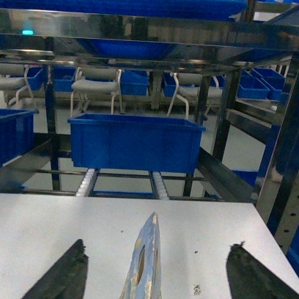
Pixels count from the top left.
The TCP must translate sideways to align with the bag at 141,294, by 0.2 cm left.
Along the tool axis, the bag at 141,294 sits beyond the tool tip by 8.4 cm.
